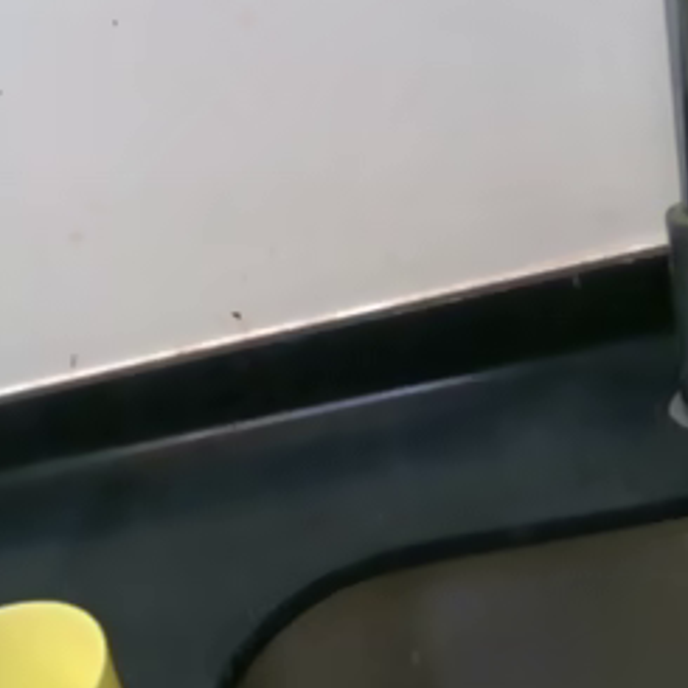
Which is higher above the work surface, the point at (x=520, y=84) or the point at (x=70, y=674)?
the point at (x=520, y=84)
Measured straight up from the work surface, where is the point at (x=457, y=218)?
8.6 cm
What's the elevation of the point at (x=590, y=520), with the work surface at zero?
0.0 cm
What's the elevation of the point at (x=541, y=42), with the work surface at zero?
16.1 cm
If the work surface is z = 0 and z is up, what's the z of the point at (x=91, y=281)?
9.8 cm
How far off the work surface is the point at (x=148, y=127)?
16.9 cm
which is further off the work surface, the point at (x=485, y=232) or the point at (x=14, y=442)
the point at (x=485, y=232)
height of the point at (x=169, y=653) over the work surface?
0.0 cm
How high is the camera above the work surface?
24.4 cm
